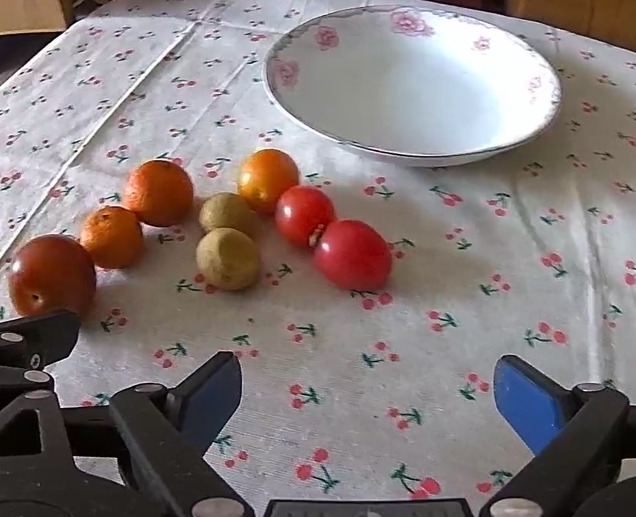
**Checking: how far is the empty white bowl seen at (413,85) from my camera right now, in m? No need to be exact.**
0.32 meters.

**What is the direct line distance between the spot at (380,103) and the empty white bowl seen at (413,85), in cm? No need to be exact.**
3 centimeters.

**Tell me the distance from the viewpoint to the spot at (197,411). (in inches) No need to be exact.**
4 inches.

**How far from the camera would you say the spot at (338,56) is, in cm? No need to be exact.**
34 centimeters.

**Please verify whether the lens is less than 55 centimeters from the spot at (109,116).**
Yes.

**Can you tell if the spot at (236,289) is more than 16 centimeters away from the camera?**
Yes.

